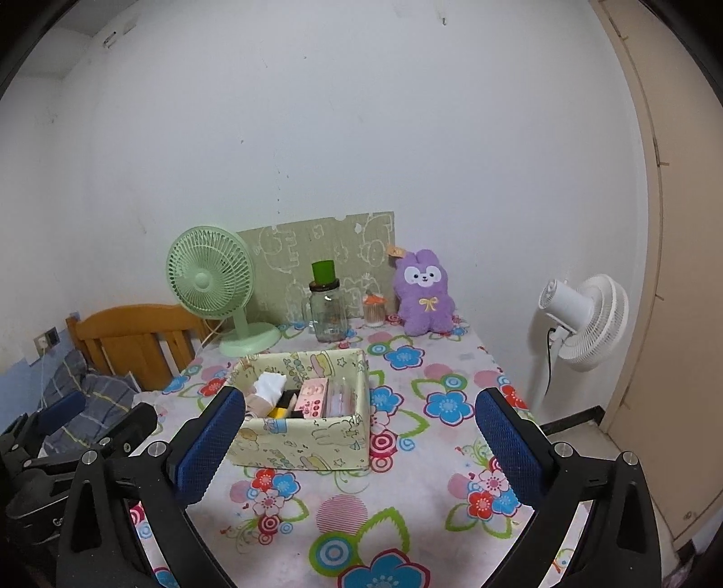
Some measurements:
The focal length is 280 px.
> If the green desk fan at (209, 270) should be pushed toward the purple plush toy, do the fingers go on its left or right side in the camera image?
Left
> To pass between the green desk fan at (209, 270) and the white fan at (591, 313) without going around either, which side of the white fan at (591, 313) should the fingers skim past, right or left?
Left
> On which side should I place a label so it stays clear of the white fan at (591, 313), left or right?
Left
